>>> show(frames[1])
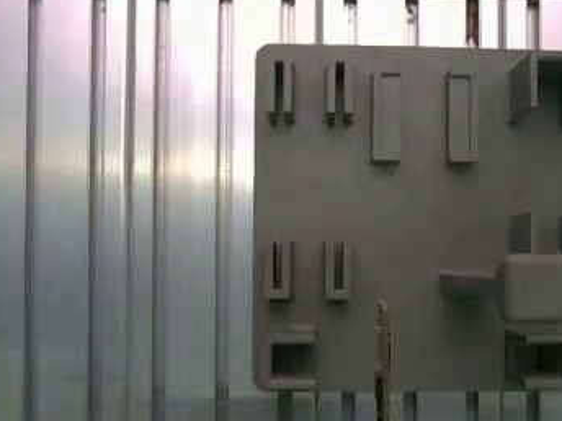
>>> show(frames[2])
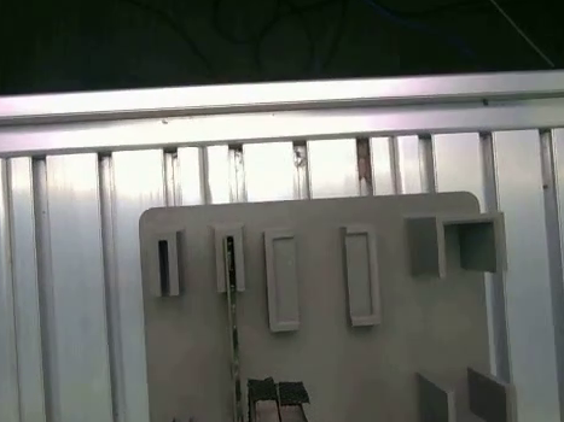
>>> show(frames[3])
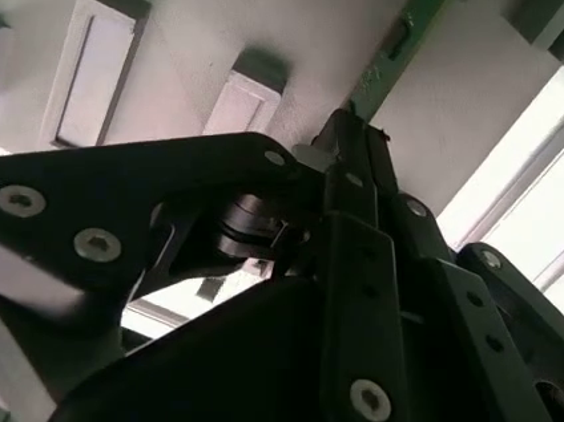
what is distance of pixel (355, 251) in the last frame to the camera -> 9.3 cm
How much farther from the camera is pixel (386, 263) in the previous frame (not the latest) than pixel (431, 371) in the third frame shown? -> 20.8 cm
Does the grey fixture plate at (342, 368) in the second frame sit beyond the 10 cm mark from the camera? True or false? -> True
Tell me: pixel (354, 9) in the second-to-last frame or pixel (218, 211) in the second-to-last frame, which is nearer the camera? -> Pixel (218, 211) in the second-to-last frame
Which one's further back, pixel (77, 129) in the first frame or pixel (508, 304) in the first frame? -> Pixel (77, 129) in the first frame
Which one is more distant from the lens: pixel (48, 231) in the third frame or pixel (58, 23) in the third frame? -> Pixel (58, 23) in the third frame
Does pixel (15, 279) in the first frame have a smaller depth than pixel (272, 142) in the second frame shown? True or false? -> False
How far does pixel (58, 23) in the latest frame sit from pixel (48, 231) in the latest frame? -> 11.7 cm
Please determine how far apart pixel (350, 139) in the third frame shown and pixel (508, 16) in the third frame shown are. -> 6.2 cm
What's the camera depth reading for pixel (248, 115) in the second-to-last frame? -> 29.8 cm
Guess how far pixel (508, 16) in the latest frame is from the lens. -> 14.8 cm
